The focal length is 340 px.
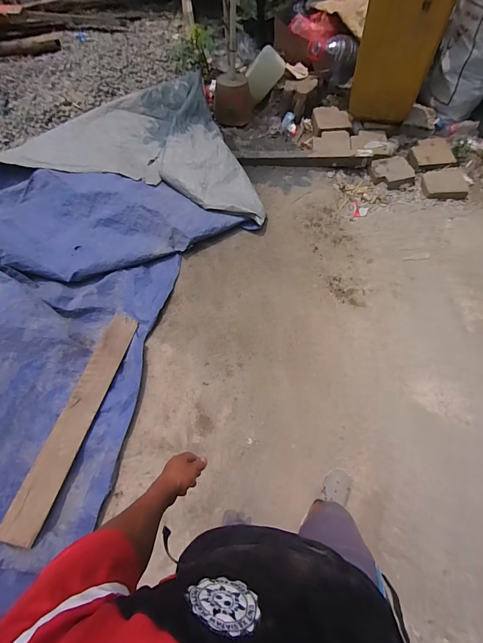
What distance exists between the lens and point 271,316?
1.597 metres

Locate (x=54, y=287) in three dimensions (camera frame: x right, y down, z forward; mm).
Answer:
(-892, -161, 1595)

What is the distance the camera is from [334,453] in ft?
4.337

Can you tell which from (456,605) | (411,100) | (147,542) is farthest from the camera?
(411,100)

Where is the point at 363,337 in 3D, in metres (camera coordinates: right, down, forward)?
(0.542, 0.075, 1.508)

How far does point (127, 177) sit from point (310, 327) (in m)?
1.316

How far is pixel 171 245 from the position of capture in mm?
1760

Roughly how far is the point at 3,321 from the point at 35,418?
1.378 feet

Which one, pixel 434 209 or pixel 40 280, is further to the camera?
pixel 434 209

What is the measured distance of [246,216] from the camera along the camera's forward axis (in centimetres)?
180.7

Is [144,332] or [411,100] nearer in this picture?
[144,332]

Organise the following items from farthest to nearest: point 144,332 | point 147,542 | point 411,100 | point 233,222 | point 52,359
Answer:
point 411,100
point 233,222
point 144,332
point 52,359
point 147,542

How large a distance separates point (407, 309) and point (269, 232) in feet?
2.597

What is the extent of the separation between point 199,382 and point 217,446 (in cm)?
28.4

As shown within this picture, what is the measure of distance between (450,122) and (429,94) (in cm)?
22.8

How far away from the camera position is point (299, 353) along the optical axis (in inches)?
58.92

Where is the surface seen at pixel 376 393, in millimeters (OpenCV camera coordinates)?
(557, 299, 1390)

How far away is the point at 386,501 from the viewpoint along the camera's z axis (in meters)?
1.237

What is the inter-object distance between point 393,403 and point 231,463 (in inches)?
27.58

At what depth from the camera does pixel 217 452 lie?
1.351 m

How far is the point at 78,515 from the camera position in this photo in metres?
1.230

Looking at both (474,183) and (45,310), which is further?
(474,183)

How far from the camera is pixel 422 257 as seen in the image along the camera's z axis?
5.413ft
